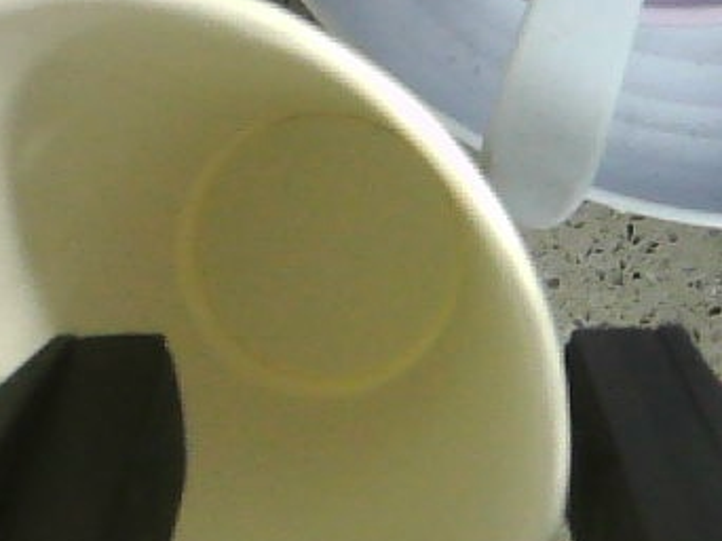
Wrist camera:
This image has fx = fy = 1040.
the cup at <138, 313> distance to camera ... 17.6cm
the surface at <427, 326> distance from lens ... 18.1cm
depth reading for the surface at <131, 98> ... 14.1cm
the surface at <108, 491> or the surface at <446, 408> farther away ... The surface at <446, 408>
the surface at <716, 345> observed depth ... 22.7cm
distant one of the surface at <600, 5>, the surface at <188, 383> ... The surface at <188, 383>
